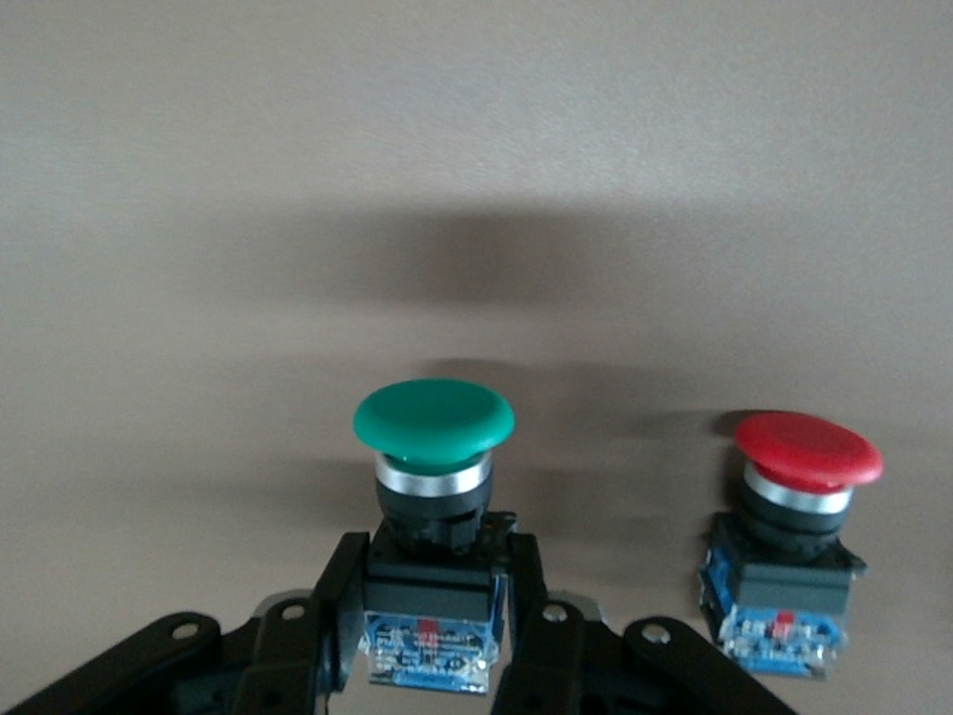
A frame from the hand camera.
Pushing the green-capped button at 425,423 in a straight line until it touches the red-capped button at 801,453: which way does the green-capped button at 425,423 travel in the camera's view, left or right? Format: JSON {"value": "right"}
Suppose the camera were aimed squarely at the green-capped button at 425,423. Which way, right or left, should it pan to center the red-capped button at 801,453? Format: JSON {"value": "right"}
